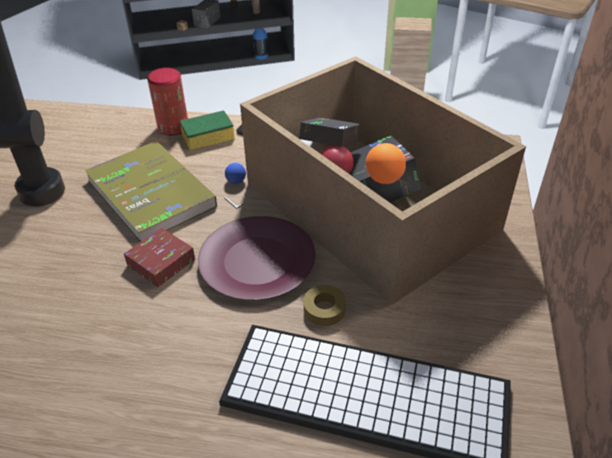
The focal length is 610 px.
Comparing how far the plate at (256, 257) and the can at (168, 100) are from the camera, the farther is the can.
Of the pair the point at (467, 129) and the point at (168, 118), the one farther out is the point at (168, 118).
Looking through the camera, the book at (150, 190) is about 43in away.
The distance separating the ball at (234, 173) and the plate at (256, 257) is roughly 8in.
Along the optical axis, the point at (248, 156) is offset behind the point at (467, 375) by 11in.
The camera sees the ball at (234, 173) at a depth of 44in.
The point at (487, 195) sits 36in from the camera.
